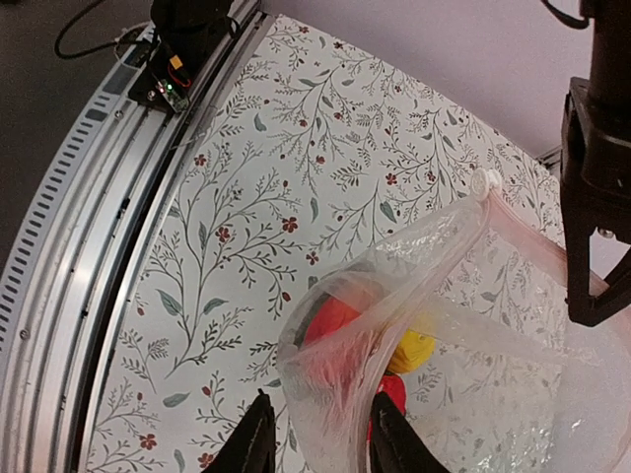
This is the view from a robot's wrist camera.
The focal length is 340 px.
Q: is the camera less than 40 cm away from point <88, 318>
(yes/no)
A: Yes.
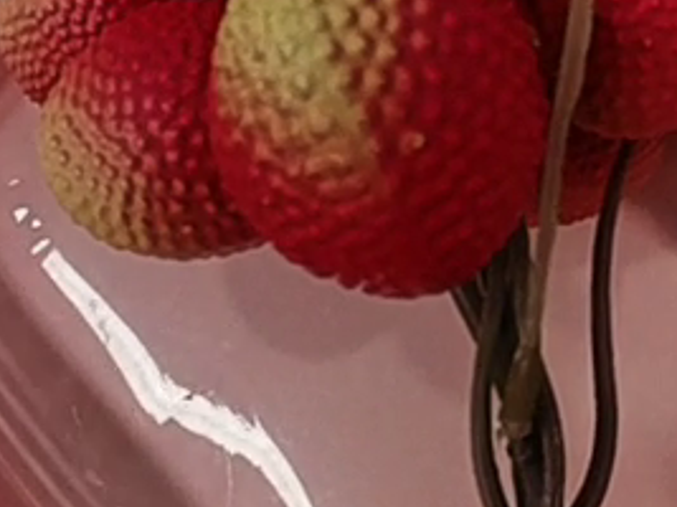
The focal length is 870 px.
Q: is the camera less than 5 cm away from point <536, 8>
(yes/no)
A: No.
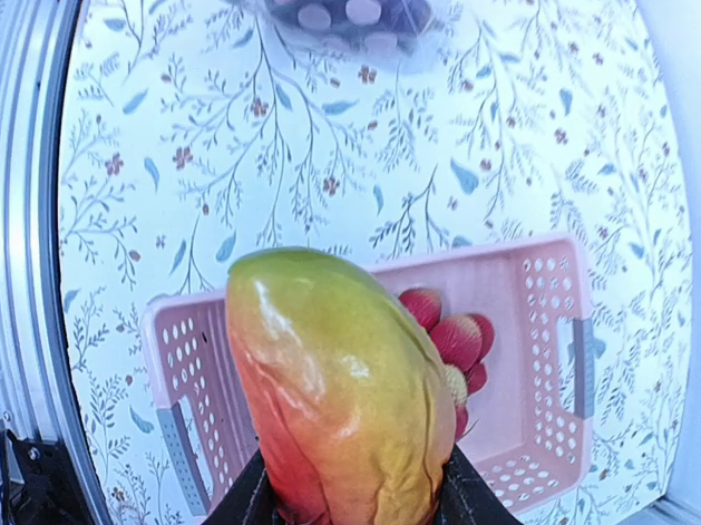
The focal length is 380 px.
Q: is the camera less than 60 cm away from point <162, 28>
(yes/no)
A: Yes.
